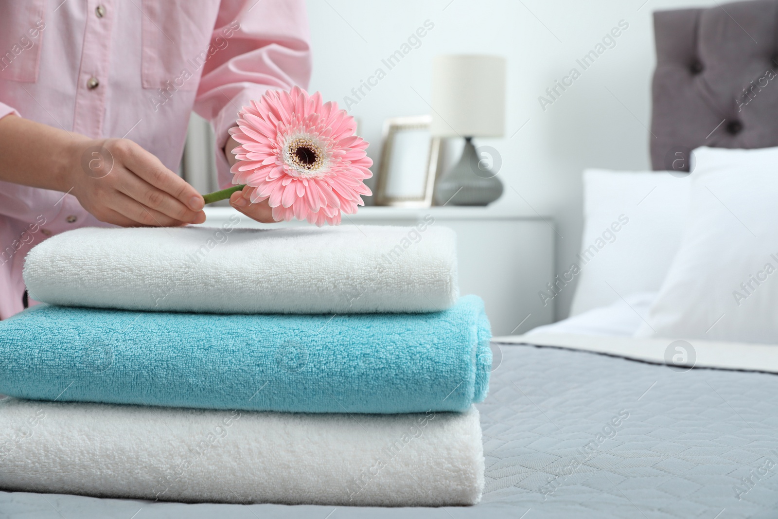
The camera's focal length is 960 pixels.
Quick one: the white nightstand or the white pillow seen at [633, 238], which is farther out from the camera? -> The white nightstand
How far back from the lens is the white folded towel seen at [248, 270]? A rough figure will do. Write numbers in words. -> Three feet
What is the longest dimension of the white table lamp? A rough figure will do. Write numbers in words. -> One foot
How far does the camera sit from the white table lamp? A rough figure will do. Write numbers in words. -> Seven feet
